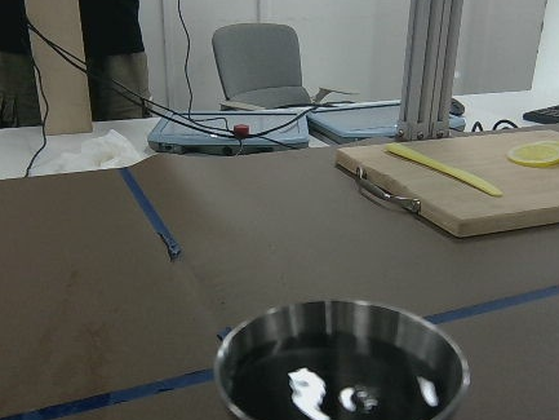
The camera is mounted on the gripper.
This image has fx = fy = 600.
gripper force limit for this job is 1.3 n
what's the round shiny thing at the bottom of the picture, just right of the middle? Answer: a metal bowl or cup
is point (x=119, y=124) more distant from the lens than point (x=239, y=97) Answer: No.
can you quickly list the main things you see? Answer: cutting board, yellow utensil, lemon slice, metal container, blue tape, office chair, cables
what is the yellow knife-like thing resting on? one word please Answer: board
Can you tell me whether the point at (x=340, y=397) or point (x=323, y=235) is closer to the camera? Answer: point at (x=340, y=397)
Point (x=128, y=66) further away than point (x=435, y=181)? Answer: Yes.
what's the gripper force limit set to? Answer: the gripper force limit is 1.3 n.
